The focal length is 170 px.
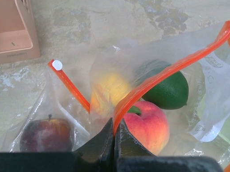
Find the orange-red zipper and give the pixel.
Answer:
[183,61]

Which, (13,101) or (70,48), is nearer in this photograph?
(13,101)

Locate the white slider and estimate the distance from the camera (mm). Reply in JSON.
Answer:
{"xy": [57, 65], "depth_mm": 267}

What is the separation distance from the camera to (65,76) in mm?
275

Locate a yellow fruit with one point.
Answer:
(108, 88)

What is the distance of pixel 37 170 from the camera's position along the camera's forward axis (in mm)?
31

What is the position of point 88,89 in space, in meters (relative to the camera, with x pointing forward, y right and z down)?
(0.337, -0.050, 0.006)

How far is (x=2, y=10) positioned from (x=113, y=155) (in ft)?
1.034

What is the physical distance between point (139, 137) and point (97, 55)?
21.1 centimetres

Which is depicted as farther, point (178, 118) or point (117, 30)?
point (117, 30)

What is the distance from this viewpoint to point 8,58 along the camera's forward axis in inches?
12.50

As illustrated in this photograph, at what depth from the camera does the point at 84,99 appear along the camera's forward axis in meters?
0.290

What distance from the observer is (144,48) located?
362mm

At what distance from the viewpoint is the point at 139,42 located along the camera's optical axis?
36.8 centimetres

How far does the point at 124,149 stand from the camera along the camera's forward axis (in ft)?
0.262

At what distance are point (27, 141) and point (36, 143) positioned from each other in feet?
0.044

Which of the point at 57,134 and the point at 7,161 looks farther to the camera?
the point at 57,134

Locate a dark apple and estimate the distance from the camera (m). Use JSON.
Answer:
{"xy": [47, 134], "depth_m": 0.240}

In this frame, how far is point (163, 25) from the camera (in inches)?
15.14

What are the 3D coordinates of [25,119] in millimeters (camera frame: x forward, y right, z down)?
(306, -154, 58)

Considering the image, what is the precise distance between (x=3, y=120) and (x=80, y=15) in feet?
0.814
